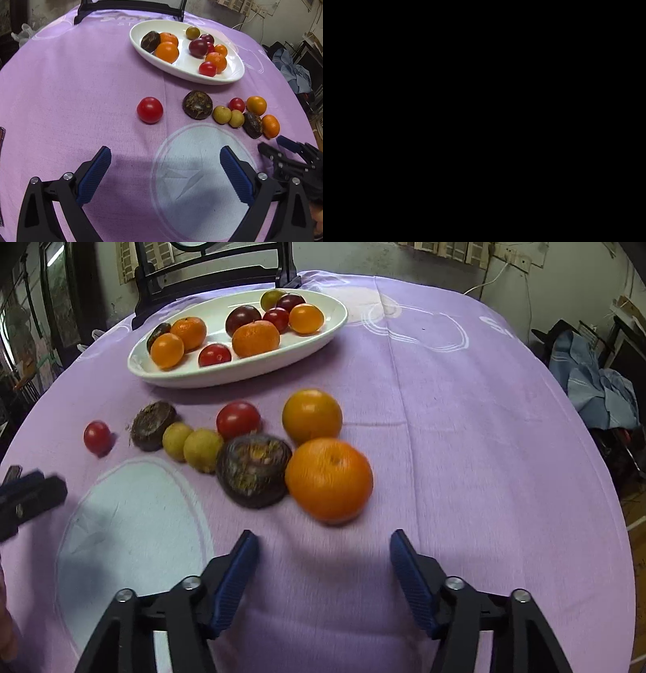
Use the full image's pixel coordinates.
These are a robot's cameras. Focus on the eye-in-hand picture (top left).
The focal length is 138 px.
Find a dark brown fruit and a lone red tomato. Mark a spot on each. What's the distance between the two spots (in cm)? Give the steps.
Dark brown fruit: pixel (197, 104), depth ≈ 17.7 cm
Lone red tomato: pixel (149, 110), depth ≈ 15.2 cm
Offset in the image plane ≈ 6.1 cm
Depth offset = 17.7 - 15.2 = 2.5 cm
Total distance = sqrt(offset in the image plane^2 + depth offset^2) = sqrt(6.1^2 + 2.5^2) = 6.6 cm
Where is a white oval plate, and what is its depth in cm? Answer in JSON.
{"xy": [189, 74], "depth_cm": 18.6}
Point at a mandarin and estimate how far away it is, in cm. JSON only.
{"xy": [271, 126], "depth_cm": 18.0}
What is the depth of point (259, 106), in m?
0.202
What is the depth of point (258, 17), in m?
0.812
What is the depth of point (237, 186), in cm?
7.5
